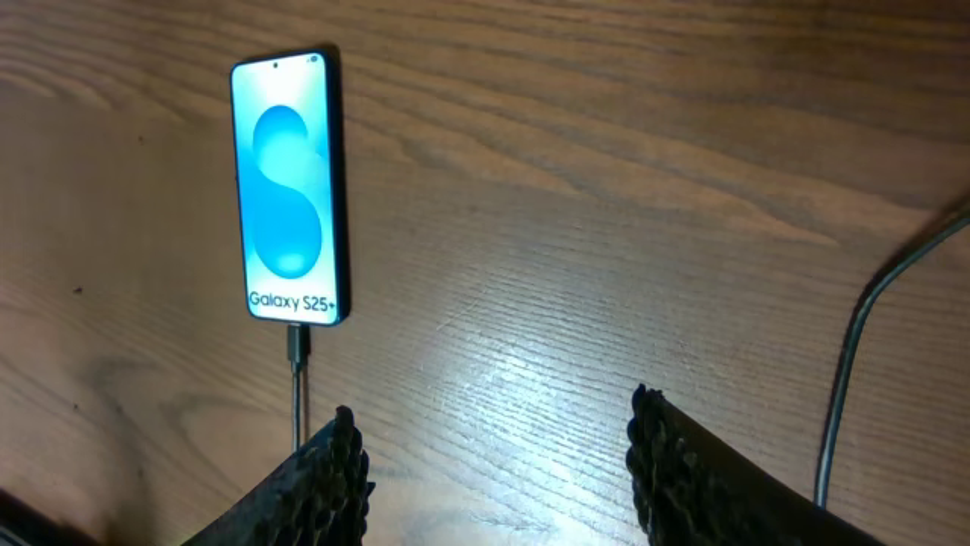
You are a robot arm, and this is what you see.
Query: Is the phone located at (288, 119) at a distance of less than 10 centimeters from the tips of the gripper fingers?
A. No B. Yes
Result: A
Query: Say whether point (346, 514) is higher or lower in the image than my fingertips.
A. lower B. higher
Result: A
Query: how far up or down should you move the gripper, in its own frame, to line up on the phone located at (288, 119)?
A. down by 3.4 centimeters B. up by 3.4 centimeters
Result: B
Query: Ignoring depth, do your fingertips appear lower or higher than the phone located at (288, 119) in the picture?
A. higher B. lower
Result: B
